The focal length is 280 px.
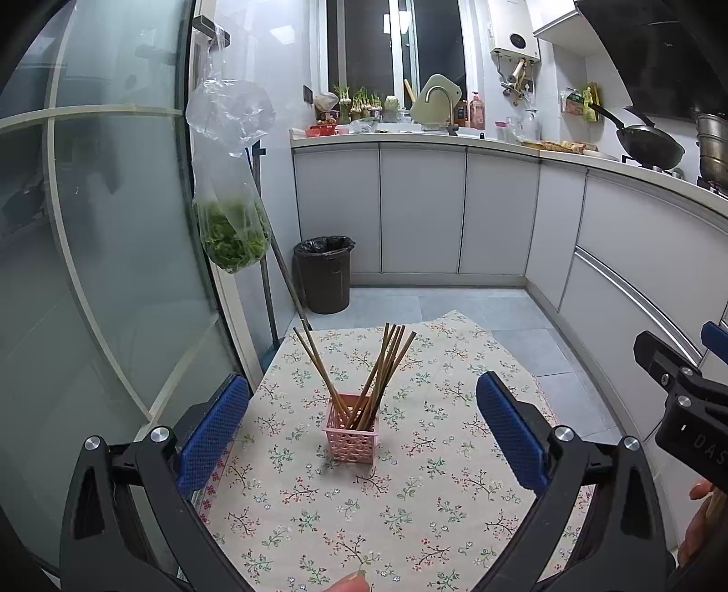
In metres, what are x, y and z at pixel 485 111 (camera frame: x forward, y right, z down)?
(1.427, 0.799, -1.232)

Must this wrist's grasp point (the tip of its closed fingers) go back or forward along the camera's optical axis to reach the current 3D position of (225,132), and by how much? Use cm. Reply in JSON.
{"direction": "forward", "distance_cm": 8.0}

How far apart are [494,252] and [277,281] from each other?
1.08 metres

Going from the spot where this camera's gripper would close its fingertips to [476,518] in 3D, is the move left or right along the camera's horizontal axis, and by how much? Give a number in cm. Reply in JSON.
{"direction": "right", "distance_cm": 16.6}

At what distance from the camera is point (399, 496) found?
345 mm

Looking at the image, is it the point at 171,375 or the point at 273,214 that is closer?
the point at 171,375

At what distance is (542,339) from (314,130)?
1.42 meters

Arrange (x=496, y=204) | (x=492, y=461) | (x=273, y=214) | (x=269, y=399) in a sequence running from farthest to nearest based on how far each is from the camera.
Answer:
(x=496, y=204), (x=273, y=214), (x=269, y=399), (x=492, y=461)

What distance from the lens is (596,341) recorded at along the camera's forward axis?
76.9 cm

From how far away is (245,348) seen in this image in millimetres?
576

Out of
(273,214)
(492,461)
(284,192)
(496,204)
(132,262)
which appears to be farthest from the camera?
(496,204)

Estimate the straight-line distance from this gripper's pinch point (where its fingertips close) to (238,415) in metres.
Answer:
0.06

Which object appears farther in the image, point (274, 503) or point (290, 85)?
point (290, 85)

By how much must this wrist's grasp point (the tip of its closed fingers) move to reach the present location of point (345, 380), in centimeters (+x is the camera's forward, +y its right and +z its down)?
(43.6, -3.9, 13.8)

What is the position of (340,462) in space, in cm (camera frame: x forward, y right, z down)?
(40.4, -4.0, 27.1)

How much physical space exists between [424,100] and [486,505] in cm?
172.6

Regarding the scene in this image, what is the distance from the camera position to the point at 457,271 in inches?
55.91

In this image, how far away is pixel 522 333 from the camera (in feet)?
3.60

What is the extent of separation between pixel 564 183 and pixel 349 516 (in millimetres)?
1345

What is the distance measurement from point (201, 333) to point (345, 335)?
363 mm

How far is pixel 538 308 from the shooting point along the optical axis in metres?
1.26

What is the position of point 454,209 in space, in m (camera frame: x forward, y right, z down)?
(1.256, 0.434, -0.423)

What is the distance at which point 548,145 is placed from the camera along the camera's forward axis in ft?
3.35

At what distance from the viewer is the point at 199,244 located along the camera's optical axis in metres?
0.42

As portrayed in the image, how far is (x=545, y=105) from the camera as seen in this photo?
3.950 feet

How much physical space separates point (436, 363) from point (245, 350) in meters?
0.42

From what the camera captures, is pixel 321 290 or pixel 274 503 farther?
pixel 321 290
